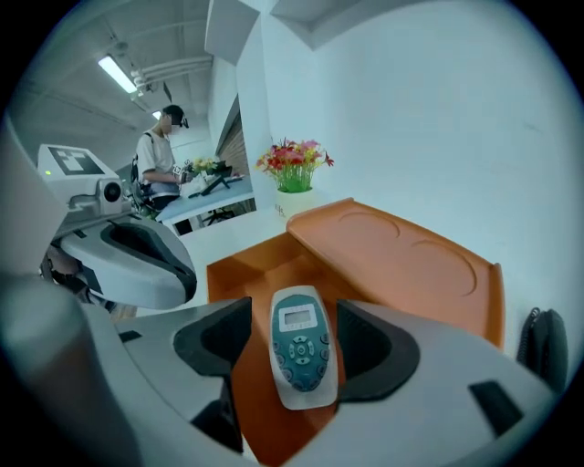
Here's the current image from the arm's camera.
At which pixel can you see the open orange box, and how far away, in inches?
x=259, y=269, 7.6in
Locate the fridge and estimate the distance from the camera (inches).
No fridge in view, so I can't say.
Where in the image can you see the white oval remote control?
x=298, y=357
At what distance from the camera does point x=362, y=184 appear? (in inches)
Roughly 15.2in
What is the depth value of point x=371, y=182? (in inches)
Roughly 14.1in
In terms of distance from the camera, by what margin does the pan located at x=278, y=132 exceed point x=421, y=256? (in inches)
I can't see the pan here.
